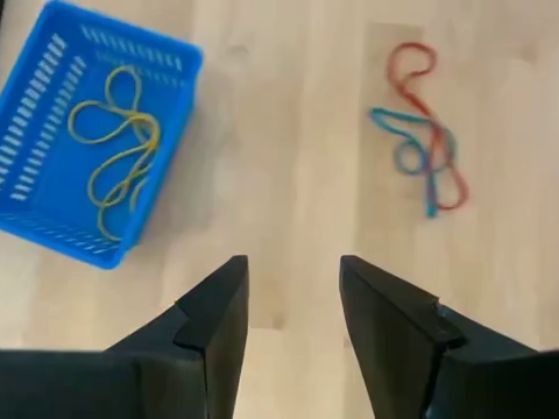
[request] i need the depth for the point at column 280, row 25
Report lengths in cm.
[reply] 30.9 centimetres.
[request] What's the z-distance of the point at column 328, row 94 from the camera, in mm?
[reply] 303 millimetres.
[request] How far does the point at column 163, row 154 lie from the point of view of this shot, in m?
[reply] 0.233 metres.
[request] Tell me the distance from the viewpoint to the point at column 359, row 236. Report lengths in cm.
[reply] 28.7 centimetres.
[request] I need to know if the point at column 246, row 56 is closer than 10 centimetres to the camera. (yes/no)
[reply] No.
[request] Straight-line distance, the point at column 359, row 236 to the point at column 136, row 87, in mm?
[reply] 207 millimetres.
